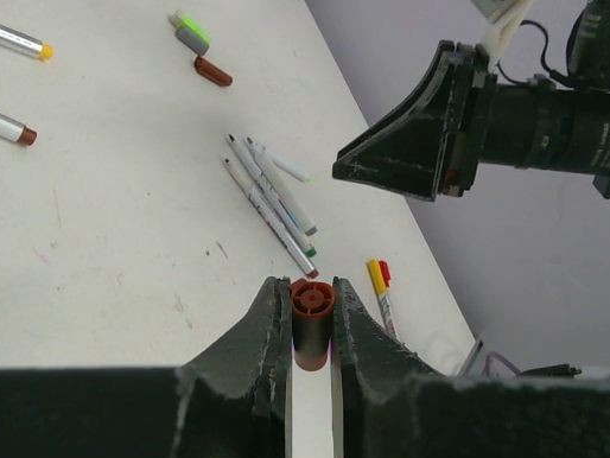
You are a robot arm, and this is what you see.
The camera depth at the point at column 32, row 354 is 21.3 cm.
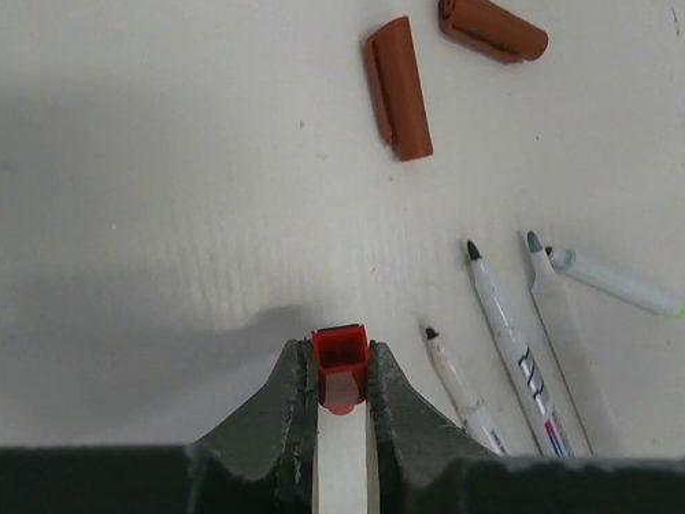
The camera depth at the point at column 592, row 291 is 21.1 cm.
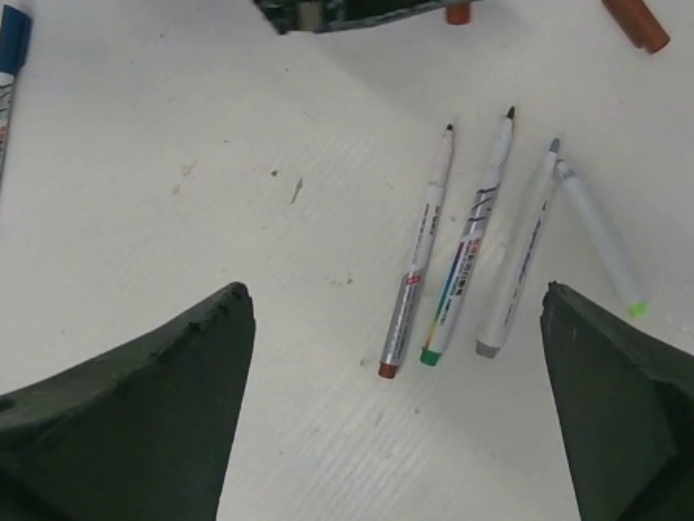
The camera depth at the point at column 687, row 156 is 27.0 cm.
